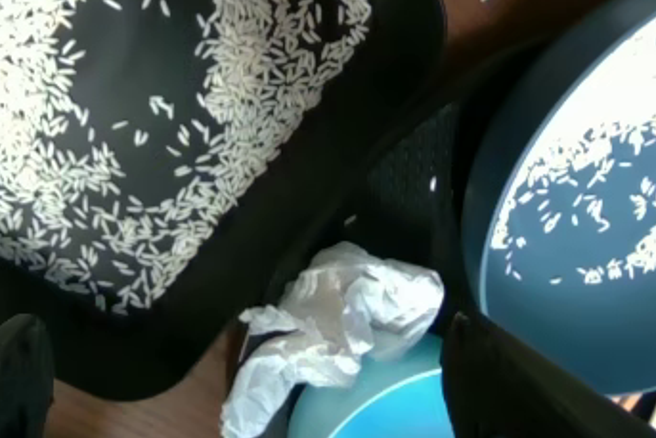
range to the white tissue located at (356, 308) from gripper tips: 6 inches
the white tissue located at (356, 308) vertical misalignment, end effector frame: 4 inches down
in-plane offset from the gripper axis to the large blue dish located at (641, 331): 8 inches right, 6 inches down
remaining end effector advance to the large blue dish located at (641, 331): 6 inches
